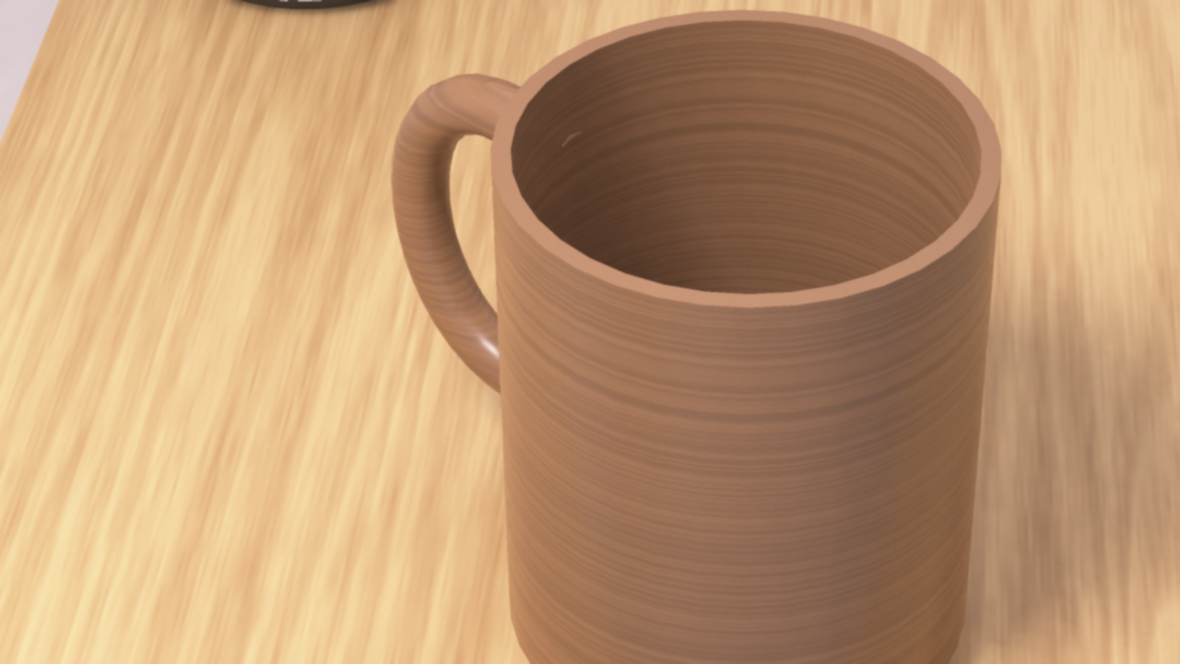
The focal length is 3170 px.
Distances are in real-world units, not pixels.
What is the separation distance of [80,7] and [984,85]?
191 mm

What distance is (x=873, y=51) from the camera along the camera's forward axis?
0.496 m

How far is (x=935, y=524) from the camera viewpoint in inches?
19.20

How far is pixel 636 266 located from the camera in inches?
20.74

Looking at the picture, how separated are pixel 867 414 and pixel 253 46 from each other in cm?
23.9

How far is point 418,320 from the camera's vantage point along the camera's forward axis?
58.9 cm

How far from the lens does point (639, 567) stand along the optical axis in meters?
0.480

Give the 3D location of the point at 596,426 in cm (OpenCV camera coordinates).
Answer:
(0.1, 1.4, 46.8)

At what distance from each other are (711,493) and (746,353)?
0.027m

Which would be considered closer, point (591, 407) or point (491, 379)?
point (591, 407)

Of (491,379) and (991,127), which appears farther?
(491,379)

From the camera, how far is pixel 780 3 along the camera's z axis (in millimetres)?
671

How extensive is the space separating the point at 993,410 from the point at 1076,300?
3.7cm

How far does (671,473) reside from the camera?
46.6 centimetres

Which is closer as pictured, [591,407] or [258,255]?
[591,407]

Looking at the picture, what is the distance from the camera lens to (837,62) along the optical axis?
50.1 cm

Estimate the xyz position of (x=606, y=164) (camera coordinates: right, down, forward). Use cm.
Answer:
(0.3, -2.7, 51.0)
